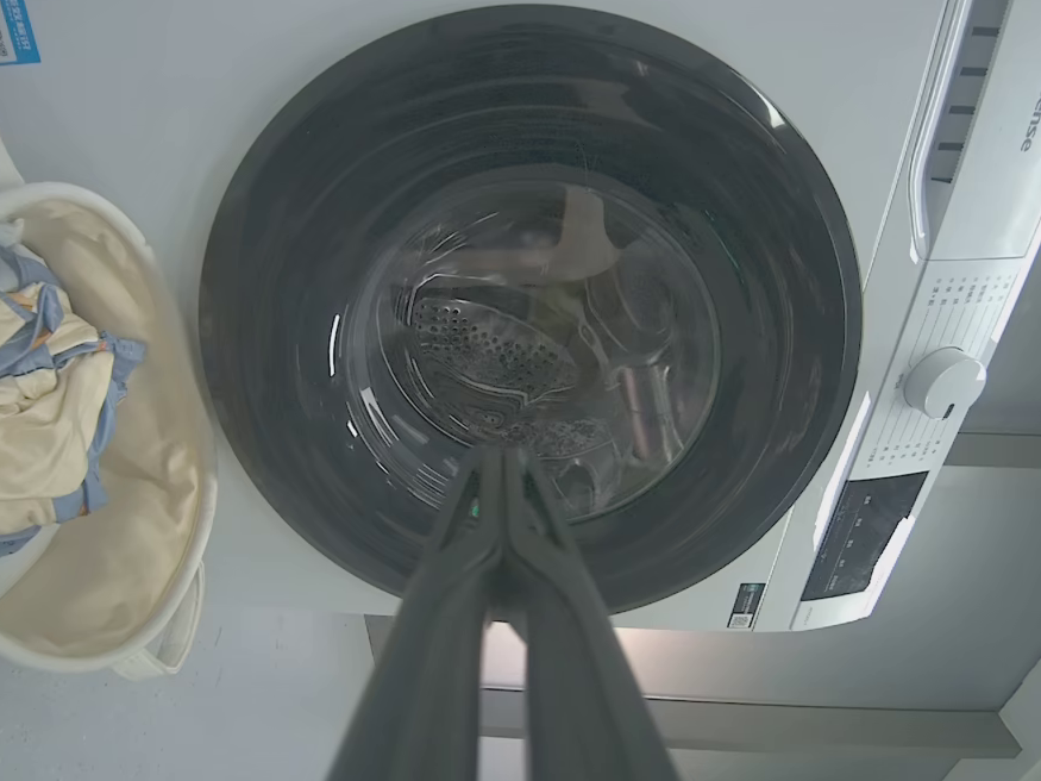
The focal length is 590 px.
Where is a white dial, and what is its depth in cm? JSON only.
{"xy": [941, 381], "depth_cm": 43.6}
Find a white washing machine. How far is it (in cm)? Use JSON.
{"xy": [149, 89], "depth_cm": 38.8}
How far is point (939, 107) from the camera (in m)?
0.350
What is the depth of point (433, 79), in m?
0.345
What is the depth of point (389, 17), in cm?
35.2
